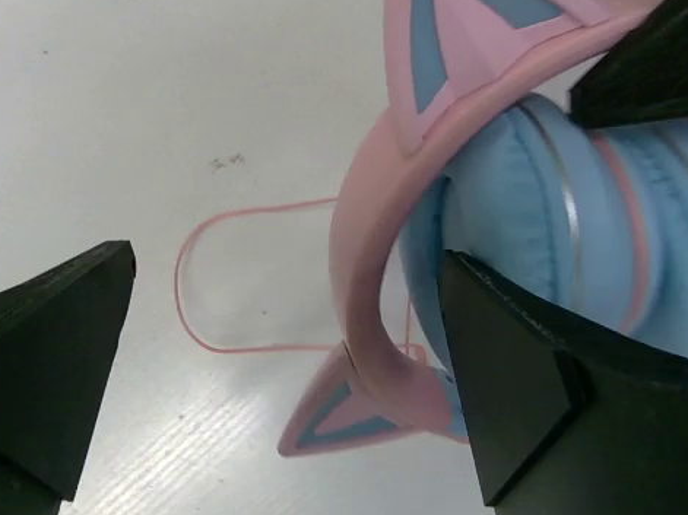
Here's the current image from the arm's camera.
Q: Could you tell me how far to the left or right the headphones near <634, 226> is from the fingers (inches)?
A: right 3.2 inches
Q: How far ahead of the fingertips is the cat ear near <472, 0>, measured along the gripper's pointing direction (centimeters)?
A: approximately 2.5 centimeters
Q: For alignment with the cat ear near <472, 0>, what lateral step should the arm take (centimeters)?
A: right 4.0 centimeters
